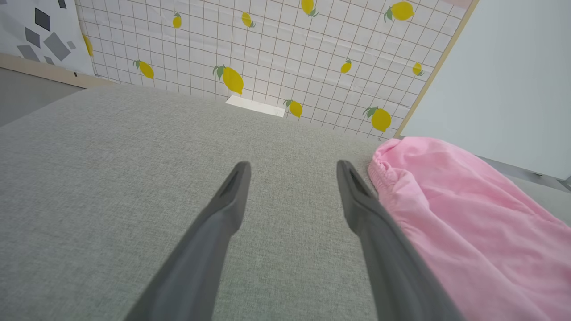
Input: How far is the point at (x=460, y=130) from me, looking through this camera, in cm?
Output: It's 100.9 cm away.
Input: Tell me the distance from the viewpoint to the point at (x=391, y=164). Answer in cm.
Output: That's 25.0 cm.
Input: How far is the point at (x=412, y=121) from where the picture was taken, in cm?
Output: I'd say 100.7 cm.
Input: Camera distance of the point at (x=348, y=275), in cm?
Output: The camera is 16.1 cm from the point at (x=348, y=275).
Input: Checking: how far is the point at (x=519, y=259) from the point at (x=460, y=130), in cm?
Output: Close to 108.4 cm.
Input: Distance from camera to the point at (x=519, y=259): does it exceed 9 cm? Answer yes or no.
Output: Yes
